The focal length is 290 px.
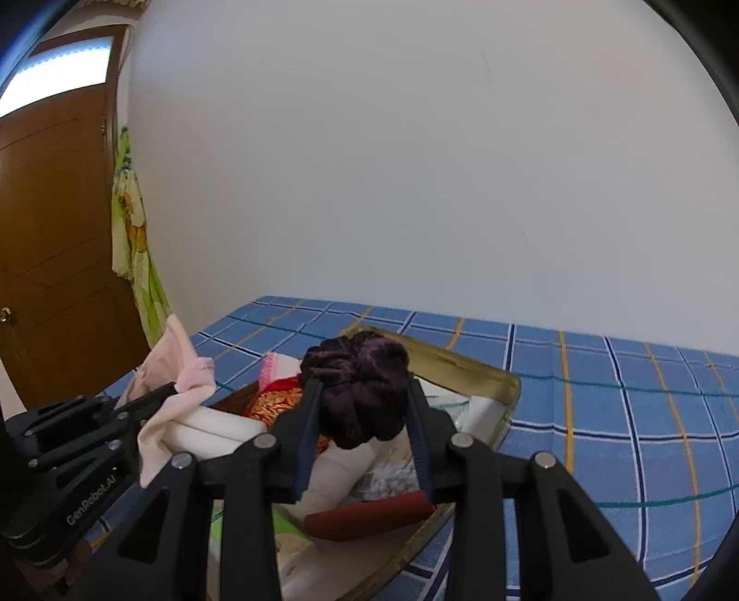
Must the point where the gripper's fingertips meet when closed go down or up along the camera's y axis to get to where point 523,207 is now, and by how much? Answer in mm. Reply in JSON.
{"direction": "up", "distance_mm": 189}

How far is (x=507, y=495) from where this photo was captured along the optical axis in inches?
2.61

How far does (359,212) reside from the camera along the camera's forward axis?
0.466 meters

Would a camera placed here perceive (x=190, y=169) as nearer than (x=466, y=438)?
No

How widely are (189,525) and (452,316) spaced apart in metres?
0.459

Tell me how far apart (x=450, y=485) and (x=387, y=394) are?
0.049 meters

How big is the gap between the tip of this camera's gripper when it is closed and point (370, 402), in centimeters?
2.0

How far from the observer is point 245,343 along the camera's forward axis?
44.8 cm

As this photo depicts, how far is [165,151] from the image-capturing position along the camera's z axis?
63.8cm

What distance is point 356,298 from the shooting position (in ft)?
1.812

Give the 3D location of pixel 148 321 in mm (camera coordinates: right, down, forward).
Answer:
(-968, 12, 1030)

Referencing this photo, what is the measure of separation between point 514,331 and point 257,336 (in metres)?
0.416

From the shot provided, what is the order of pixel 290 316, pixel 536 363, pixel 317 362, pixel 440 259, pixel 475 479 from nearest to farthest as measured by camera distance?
pixel 475 479
pixel 317 362
pixel 536 363
pixel 440 259
pixel 290 316

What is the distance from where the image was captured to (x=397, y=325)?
0.452 m

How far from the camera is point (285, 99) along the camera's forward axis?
1.355 ft

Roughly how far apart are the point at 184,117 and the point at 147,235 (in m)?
0.595

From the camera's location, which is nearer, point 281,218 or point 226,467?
point 226,467

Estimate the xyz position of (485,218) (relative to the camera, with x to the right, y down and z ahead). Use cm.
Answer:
(17.4, -14.3, 36.8)

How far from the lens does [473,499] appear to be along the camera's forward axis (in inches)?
2.22

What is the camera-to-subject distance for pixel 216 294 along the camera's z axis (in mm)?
789

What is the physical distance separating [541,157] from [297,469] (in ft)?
1.382

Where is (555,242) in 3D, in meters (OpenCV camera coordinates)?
(0.268, -0.106, 0.328)

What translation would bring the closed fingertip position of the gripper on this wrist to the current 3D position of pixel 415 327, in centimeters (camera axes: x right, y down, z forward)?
(7.9, -2.3, 31.4)

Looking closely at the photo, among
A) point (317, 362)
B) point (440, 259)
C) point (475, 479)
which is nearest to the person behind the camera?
point (475, 479)

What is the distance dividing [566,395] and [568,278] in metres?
0.183

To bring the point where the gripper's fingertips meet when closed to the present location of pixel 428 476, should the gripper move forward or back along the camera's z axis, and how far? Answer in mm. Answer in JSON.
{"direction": "back", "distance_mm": 57}
